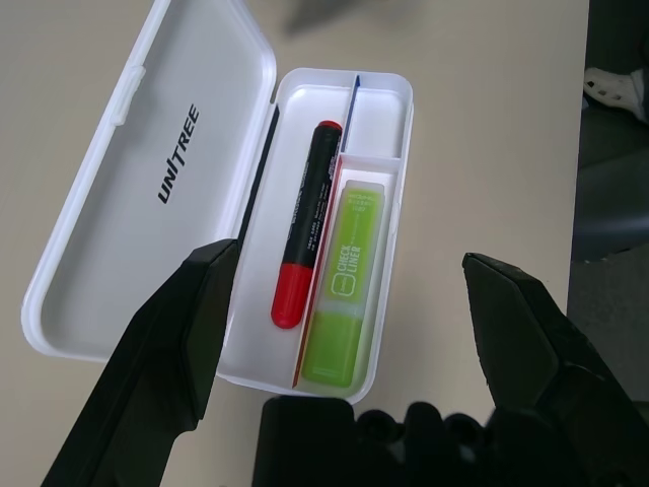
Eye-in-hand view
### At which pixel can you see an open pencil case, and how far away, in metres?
(153, 172), 0.186 m

